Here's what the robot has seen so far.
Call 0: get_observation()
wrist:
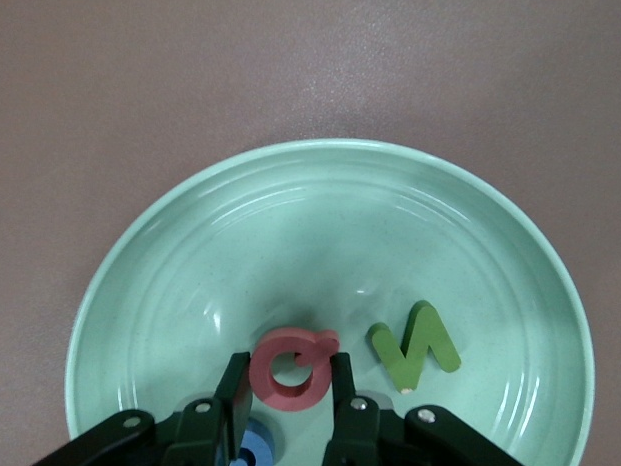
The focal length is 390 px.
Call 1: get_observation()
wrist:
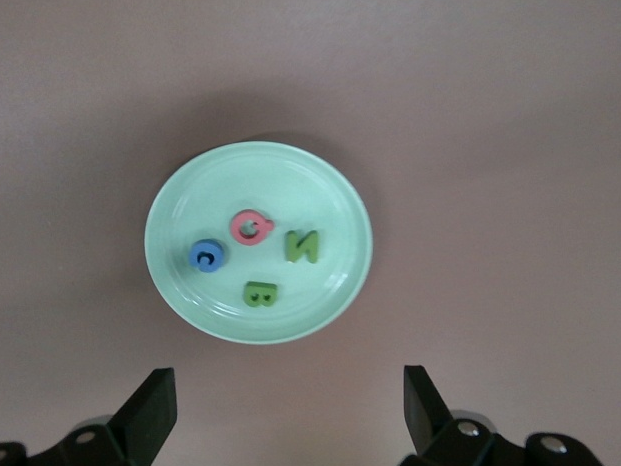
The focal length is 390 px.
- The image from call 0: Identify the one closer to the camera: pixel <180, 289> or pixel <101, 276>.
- Pixel <101, 276> is the nearer one.
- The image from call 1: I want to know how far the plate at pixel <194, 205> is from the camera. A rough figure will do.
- Roughly 13 in from the viewpoint.
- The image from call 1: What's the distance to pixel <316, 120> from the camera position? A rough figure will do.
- About 13 in.
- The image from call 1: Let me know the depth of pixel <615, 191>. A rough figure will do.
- I'd estimate 15 in.
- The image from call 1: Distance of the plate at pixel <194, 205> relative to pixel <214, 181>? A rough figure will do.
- Straight line: 1 in.
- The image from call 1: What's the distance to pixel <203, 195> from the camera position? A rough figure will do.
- Estimated at 13 in.
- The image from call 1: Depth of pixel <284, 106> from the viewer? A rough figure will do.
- It's about 13 in away.
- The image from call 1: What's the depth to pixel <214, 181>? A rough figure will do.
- Somewhere near 13 in.
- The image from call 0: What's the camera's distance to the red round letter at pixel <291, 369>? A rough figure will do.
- Its depth is about 6 in.
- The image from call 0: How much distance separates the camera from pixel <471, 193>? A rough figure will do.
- Looks like 5 in.
